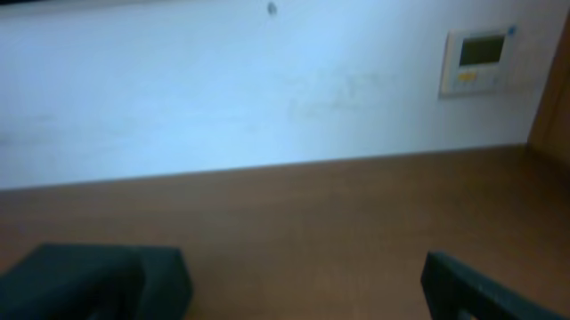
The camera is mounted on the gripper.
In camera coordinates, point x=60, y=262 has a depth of 0.346 m.
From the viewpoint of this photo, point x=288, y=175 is 0.648 m away.
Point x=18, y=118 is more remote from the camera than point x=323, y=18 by 0.085 m.
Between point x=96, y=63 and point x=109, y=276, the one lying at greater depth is point x=96, y=63.
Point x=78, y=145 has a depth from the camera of 0.673 m.
